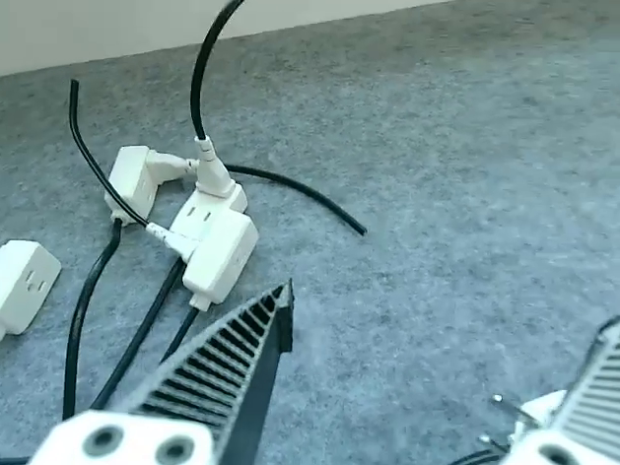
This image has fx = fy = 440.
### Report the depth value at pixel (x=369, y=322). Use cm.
23.0

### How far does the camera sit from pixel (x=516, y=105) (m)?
0.323

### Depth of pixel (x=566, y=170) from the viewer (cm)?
27.9

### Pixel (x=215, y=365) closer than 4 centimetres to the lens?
No

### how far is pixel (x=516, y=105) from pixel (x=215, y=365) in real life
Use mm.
308

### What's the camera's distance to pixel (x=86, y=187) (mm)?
318

